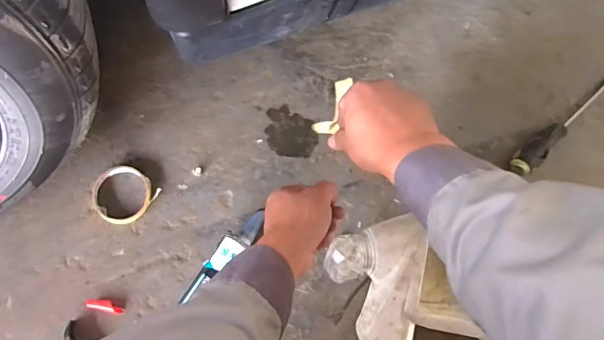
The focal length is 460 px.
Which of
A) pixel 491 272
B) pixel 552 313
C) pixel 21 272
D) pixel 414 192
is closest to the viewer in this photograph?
pixel 552 313

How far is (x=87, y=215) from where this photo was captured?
23.94 inches

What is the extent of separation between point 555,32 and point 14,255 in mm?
901

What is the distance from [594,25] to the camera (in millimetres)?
851

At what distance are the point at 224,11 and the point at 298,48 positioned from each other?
1.290 feet

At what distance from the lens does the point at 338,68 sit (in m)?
0.74

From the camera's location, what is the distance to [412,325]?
576 millimetres

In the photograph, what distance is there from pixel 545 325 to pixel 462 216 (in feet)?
0.29

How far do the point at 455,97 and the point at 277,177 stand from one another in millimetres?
310

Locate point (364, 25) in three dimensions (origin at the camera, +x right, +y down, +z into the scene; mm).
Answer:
(95, -231, 772)

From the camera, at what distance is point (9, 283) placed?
0.56 metres

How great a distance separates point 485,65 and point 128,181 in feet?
1.90

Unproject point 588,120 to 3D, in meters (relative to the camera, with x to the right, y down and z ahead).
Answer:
(0.435, -0.074, 0.785)

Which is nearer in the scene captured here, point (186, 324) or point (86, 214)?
point (186, 324)

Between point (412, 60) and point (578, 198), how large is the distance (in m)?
0.49

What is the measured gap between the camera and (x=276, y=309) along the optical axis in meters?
0.36

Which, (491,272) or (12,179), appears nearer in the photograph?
(491,272)

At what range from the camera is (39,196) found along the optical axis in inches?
23.36

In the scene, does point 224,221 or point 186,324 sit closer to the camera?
point 186,324

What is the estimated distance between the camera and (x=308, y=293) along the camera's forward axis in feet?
2.08

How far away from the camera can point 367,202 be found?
68.7 cm

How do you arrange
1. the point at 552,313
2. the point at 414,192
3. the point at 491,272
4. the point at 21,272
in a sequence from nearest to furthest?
the point at 552,313 < the point at 491,272 < the point at 414,192 < the point at 21,272

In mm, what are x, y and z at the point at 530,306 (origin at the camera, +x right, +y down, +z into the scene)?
(125, 77, 272)
